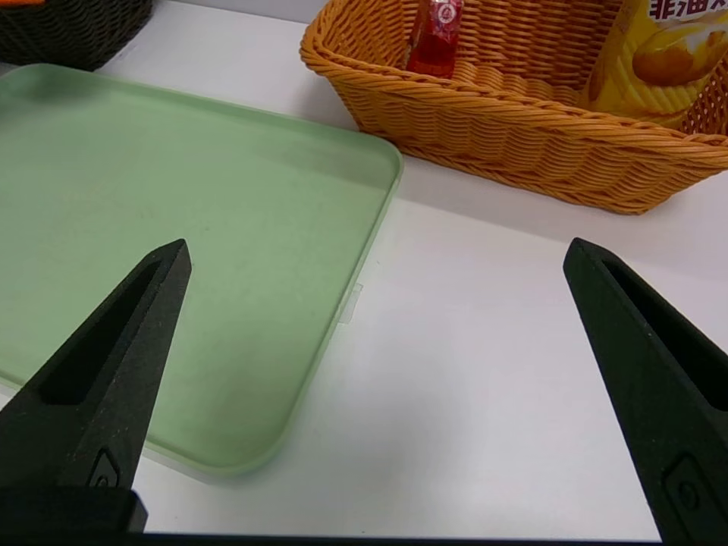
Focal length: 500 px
Kindly provide the distance between the spot at <536, 42> and the spot at <271, 277>. Report lengths in cm. Just the number.

30.2

Kindly provide the distance between the spot at <280, 425> and the spot at <211, 393>. Report lengths in cm. Just the number.

4.4

Kindly provide the distance between the spot at <720, 154> and the spot at <553, 164>. Report lengths in cm. Just the number.

9.1

How far from the camera would you say the spot at <280, 425> is? Report lengths in cm. Just the number.

26.4

Guess how far the spot at <211, 393> is from the lens. Report lengths in cm. Just the number.

27.3

Tell me the distance between the camera and the spot at <338, 492>. Report lengths in cm. Just the number.

24.6

Checking: how far is the spot at <720, 154> from my camera right now? Report lengths in cm. Just the number.

27.2

